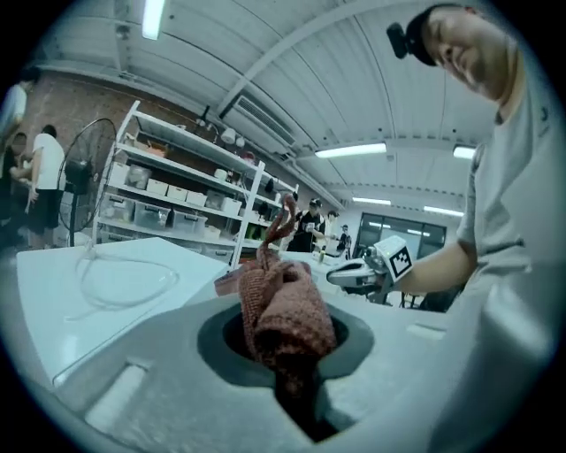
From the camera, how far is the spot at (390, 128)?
roughly 144.8 cm
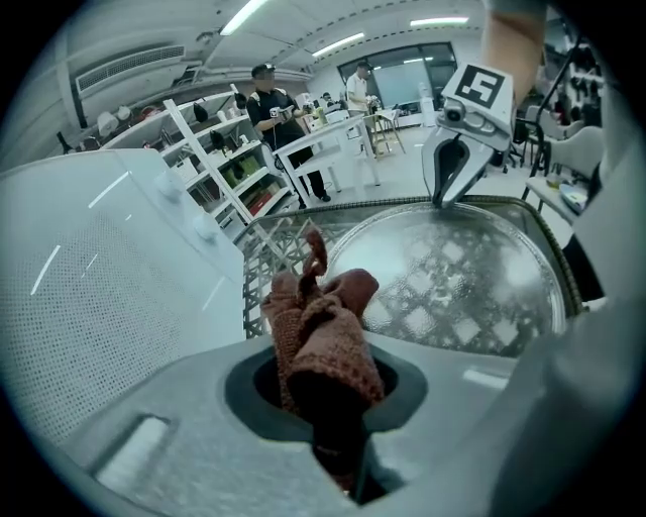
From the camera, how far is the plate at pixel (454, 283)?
roughly 11.8 cm
